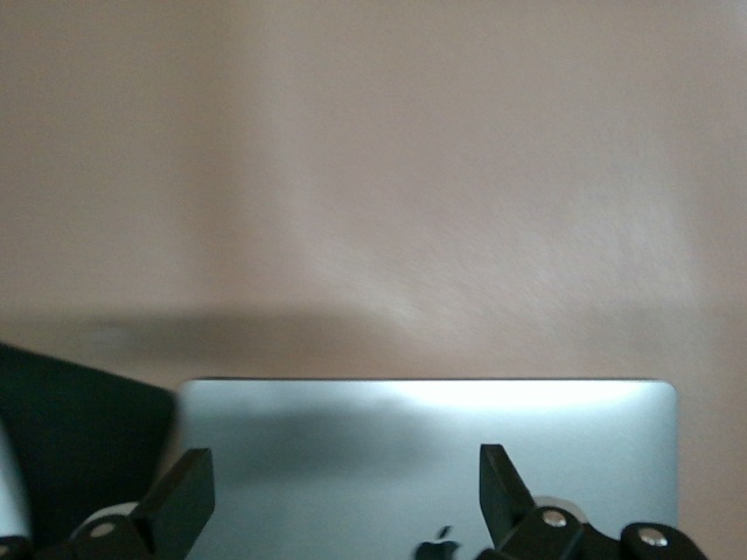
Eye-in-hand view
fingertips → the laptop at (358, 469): 121 millimeters
